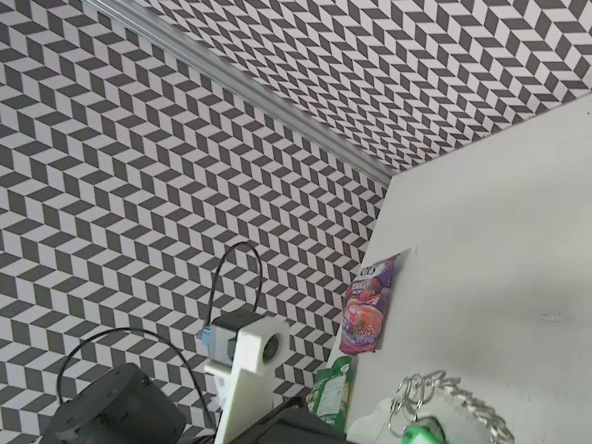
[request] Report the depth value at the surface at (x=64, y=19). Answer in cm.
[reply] about 80.0 cm
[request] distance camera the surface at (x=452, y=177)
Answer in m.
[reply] about 0.666 m
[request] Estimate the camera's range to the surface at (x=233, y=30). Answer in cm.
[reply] about 73.9 cm
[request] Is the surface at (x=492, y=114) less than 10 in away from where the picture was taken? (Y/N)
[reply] N
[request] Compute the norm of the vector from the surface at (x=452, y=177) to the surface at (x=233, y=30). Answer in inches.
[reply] about 15.7 in
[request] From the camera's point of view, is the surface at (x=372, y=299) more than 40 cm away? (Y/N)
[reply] Y
